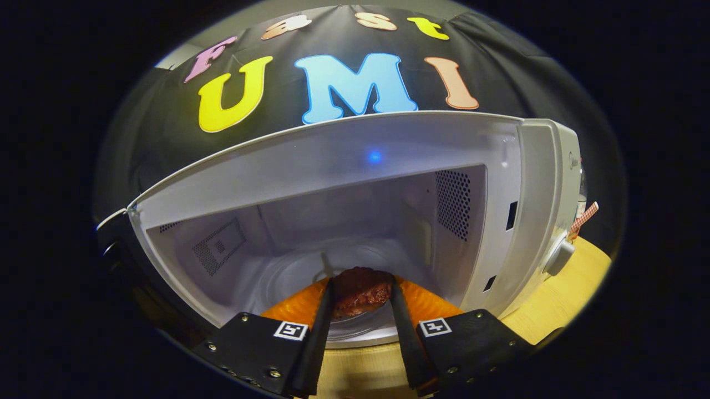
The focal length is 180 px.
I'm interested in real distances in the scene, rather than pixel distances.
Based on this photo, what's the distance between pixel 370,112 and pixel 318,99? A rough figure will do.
0.15 m.
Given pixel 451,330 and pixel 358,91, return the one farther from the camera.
Pixel 358,91.
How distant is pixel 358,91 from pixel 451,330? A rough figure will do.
0.57 m.
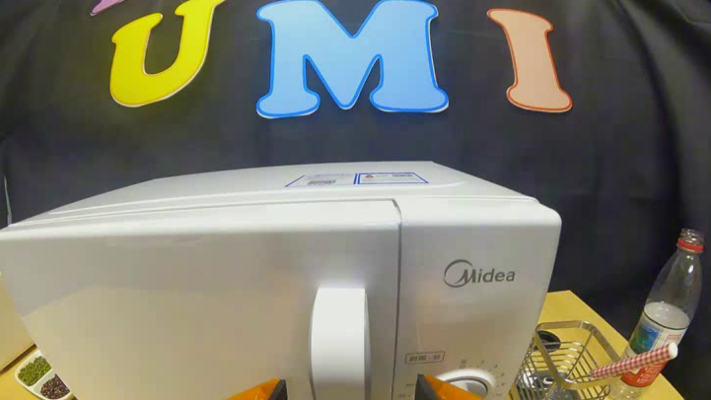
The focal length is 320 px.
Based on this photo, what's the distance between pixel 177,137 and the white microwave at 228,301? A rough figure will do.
0.56 m.
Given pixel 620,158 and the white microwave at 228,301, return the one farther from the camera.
Pixel 620,158.
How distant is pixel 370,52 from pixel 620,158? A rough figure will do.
0.55 m.
